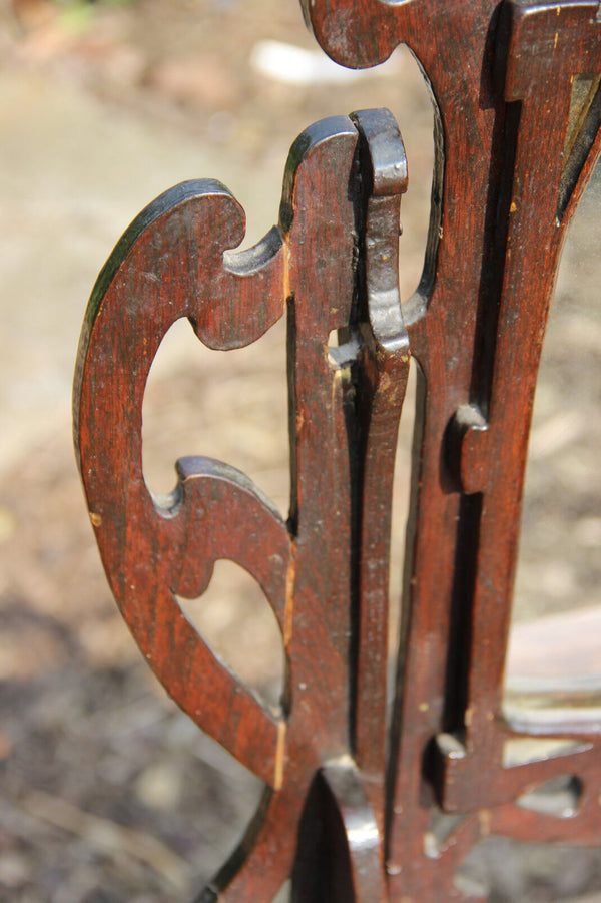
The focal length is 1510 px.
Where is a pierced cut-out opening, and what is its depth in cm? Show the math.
Location: (399, 527)
Edges: (390, 714), (411, 362)
Span in the image = √((411 − 390)² + (714 − 362)²) = 353 px
Real span ≈ 7.7 cm
Depth = focal length × real span / span in the image = 1510 × 7.7 / 353 = 32.9 cm
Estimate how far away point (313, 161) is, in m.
0.159
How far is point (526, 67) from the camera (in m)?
0.157
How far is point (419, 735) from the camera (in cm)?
19.4
